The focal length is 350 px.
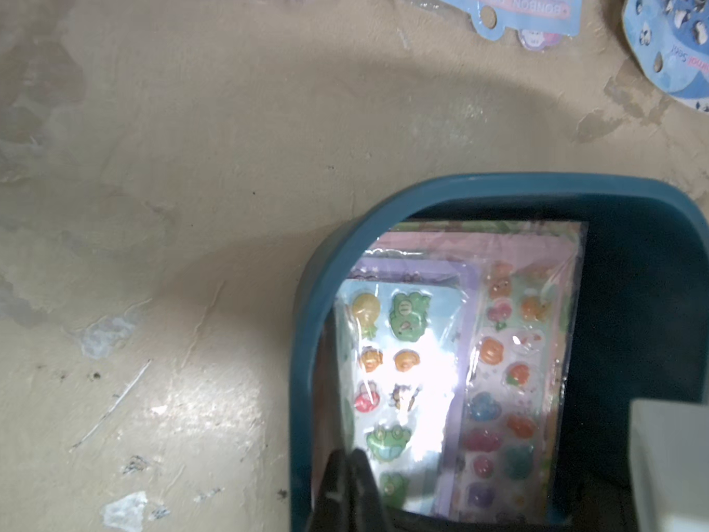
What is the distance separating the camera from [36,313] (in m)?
0.120

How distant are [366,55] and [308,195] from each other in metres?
0.058

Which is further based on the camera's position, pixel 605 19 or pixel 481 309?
pixel 605 19

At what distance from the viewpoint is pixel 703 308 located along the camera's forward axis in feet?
0.447

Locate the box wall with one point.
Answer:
(302, 342)

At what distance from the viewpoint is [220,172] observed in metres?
0.132

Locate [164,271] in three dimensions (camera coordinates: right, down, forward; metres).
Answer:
(-0.072, 0.002, 0.131)

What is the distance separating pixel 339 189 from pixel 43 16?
0.109 m

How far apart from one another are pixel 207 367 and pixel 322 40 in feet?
0.427

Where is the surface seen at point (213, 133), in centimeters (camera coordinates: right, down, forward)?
(-5.3, -4.6, 12.9)

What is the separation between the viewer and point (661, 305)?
0.147 meters

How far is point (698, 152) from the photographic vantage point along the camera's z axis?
0.704 feet

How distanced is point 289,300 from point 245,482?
0.079 meters

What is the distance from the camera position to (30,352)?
0.121m

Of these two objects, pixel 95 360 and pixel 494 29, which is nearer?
pixel 95 360

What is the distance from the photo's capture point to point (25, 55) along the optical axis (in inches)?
4.30

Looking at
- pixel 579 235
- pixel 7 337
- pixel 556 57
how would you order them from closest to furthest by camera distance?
pixel 7 337 → pixel 579 235 → pixel 556 57

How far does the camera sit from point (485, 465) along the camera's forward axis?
0.157 m
